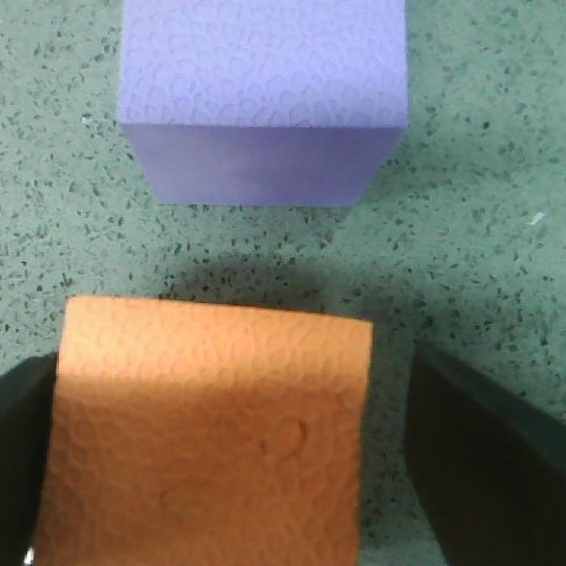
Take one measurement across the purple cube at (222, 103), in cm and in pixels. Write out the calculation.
Real size ≈ 6.0 cm
Edge pixels: (119, 103), (407, 103)
Size in pixels = 407 - 119 = 288 px
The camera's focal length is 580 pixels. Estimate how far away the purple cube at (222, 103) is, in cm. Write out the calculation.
Distance = focal length * real size / size in pixels = 580 * 6.0 / 288 = 12.1 cm
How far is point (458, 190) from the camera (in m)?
0.177
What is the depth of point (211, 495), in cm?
10.5
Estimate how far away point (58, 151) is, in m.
0.185
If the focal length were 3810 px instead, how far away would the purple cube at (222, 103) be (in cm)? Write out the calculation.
Distance = focal length * real size / size in pixels = 3810 * 6.0 / 288 = 79.4 cm
